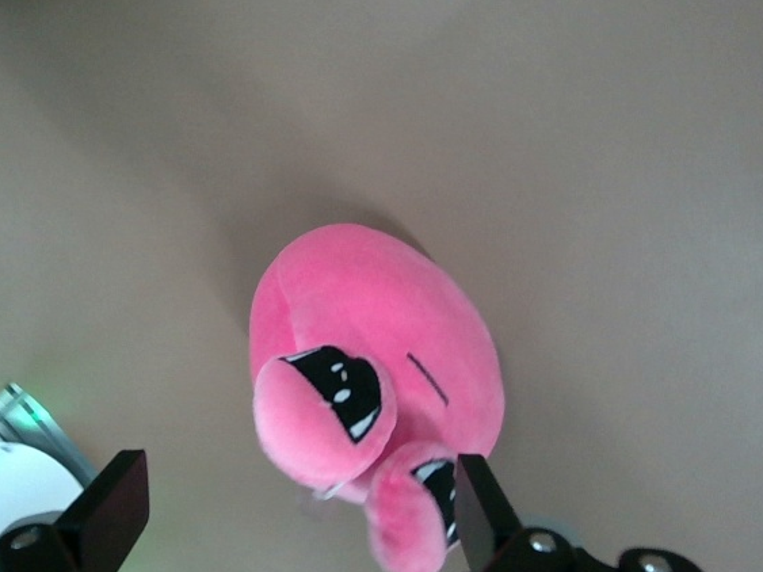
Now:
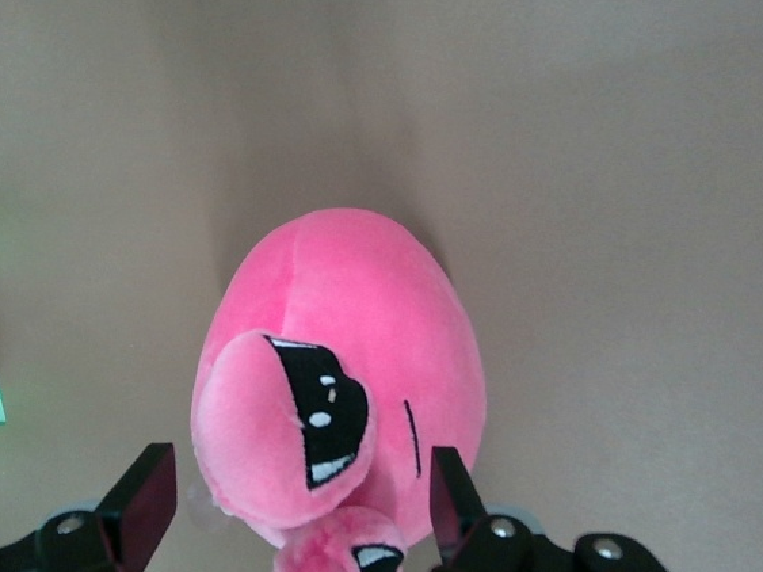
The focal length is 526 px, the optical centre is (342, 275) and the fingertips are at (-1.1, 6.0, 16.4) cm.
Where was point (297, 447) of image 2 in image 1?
[333, 421]
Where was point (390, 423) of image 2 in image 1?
[405, 376]
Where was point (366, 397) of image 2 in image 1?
[372, 366]
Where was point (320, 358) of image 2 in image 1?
[326, 354]
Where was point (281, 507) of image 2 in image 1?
[341, 464]
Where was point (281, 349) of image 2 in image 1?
[295, 361]
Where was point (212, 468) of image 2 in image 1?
[283, 461]
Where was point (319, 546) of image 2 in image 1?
[386, 482]
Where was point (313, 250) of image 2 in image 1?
[294, 277]
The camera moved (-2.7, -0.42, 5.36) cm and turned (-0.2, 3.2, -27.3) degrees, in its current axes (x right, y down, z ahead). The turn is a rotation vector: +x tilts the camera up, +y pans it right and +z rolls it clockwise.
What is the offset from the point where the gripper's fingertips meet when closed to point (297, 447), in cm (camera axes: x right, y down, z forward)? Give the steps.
Same point in image 1: (333, 421)
Lens distortion: small
With the camera's turn undone = (333, 421) rotated by (0.2, -3.2, 27.3) degrees = (239, 393)
Parallax in x = 239 - 297 = -58 px
Pixels from centre = 239 - 342 = -103 px
Depth = (focal length × move right - pixels from centre × move ahead) / parallax = (526 × (-2.7) - (-103) × 5.36) / (-58) = (-1420.2 - (-552.08)) / (-58) = -868.12 / (-58) = 15.0 cm
Right of the camera = (x - centre x) × depth / focal length = (297 - 342) × 15.0 / 526 = -1.3 cm
Down from the camera = (y - centre y) × depth / focal length = (447 - 275) × 15.0 / 526 = 4.9 cm
From the fingertips = (right, down, depth) - fingertips = (-1.3, 4.9, 15.0) - (-1.1, 6.0, 16.4) = (-0.2, -1.1, -1.4) cm
Is that point where the fingertips would close? maybe
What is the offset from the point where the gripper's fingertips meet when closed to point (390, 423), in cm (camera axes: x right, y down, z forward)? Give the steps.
Same point in image 1: (405, 376)
Lens distortion: small
With the camera's turn undone = (405, 376) rotated by (0.2, -3.2, 27.3) degrees = (324, 385)
Parallax in x = 324 - 390 = -66 px
Pixels from centre = 324 - 342 = -18 px
Depth = (focal length × move right - pixels from centre × move ahead) / parallax = (526 × (-2.7) - (-18) × 5.36) / (-66) = (-1420.2 - (-96.48)) / (-66) = -1323.72 / (-66) = 20.1 cm
Right of the camera = (x - centre x) × depth / focal length = (390 - 342) × 20.1 / 526 = 1.8 cm
Down from the camera = (y - centre y) × depth / focal length = (423 - 275) × 20.1 / 526 = 5.7 cm
From the fingertips = (right, down, depth) - fingertips = (1.8, 5.7, 20.1) - (-1.1, 6.0, 16.4) = (2.9, -0.3, 3.7) cm
Is that point where the fingertips would close? no
